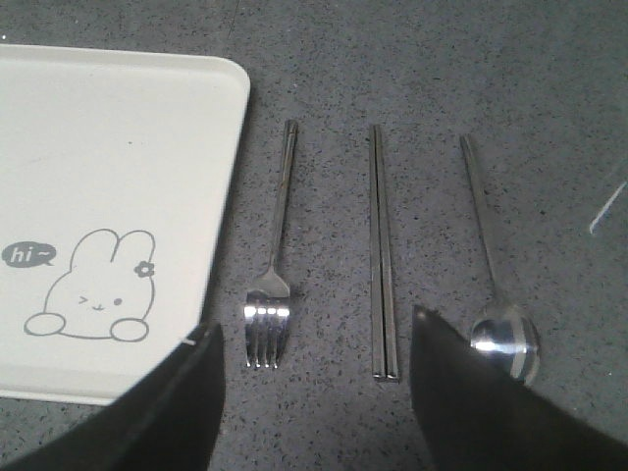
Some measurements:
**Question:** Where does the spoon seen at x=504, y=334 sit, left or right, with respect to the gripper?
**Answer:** right

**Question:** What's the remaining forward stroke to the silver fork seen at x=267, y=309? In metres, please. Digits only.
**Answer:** 0.139

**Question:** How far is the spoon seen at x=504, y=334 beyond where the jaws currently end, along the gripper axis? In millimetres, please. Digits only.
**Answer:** 132

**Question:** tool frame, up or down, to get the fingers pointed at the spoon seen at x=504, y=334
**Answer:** down

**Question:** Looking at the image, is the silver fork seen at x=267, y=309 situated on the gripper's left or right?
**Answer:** left

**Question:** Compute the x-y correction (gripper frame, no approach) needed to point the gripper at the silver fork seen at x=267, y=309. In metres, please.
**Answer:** left 0.029, down 0.069

